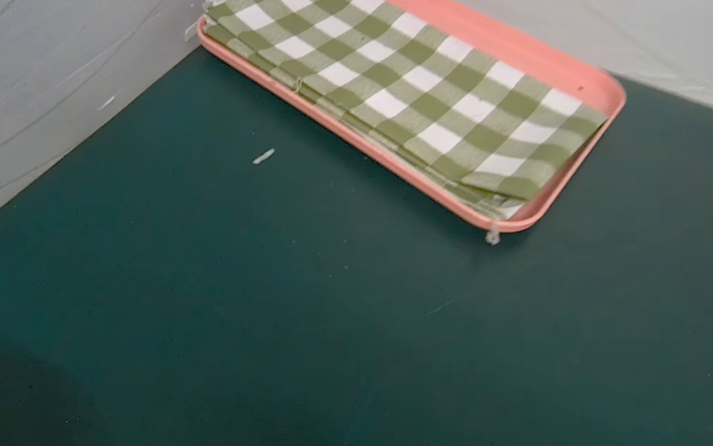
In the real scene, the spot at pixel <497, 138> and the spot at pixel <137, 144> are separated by 24.1 cm, point to point.
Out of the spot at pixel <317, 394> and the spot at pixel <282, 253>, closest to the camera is the spot at pixel <317, 394>.
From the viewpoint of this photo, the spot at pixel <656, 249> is 31.1 cm away.
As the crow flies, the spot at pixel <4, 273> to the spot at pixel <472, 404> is 24.4 cm.
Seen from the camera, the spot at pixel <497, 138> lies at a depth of 33.5 cm.
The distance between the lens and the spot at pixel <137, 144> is 30.6 cm.
